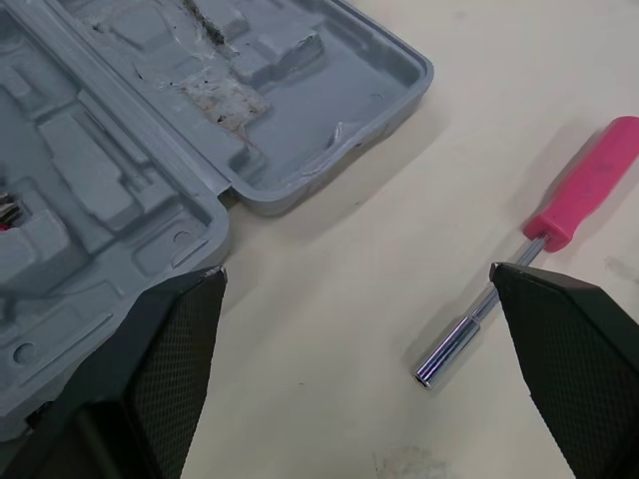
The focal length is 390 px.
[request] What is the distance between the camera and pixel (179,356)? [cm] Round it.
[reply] ~7 centimetres
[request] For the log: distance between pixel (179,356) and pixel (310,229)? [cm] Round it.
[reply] ~11 centimetres
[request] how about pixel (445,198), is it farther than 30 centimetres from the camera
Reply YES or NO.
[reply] NO
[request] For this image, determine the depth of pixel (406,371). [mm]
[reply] ~161 millimetres
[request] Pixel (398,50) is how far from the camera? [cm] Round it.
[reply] ~20 centimetres
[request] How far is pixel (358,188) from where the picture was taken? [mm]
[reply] ~190 millimetres
